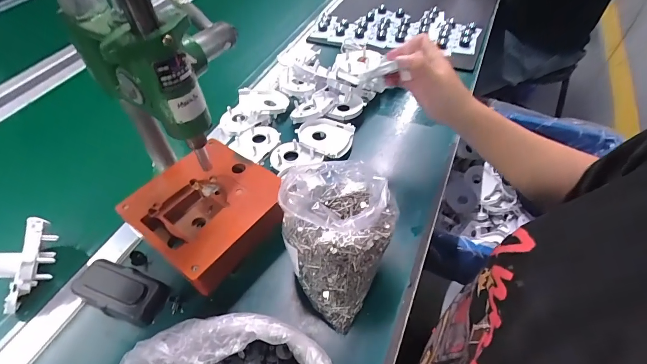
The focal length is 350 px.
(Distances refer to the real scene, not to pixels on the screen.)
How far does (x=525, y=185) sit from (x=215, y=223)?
0.381m

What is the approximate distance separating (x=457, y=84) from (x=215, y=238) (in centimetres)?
32.4

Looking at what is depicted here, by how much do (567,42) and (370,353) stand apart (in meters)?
0.978

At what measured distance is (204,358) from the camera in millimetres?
324

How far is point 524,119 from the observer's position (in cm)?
77.8

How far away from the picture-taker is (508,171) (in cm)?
43.0

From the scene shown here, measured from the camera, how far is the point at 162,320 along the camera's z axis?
1.281 ft

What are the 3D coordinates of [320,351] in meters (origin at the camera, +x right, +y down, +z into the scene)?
(-0.003, 0.161, 0.329)

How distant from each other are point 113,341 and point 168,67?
30.1 centimetres

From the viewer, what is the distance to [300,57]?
27.03 inches

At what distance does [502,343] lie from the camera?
22.4cm

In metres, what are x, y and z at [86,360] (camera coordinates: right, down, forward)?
(-0.251, 0.189, 0.366)

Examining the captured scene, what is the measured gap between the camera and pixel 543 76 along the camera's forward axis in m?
1.005

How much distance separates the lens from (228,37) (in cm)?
35.8

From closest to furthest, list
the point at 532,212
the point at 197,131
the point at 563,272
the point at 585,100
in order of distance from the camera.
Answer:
the point at 563,272, the point at 197,131, the point at 532,212, the point at 585,100

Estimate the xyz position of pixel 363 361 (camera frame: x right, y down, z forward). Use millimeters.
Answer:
(41, 185, 355)

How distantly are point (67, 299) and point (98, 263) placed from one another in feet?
0.253

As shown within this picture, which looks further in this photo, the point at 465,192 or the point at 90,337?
the point at 465,192

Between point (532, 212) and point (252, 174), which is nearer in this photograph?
point (252, 174)

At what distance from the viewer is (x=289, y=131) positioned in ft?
2.011

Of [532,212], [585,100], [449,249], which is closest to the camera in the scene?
[449,249]

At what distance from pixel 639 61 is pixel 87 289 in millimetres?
1926

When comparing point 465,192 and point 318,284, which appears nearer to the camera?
point 318,284
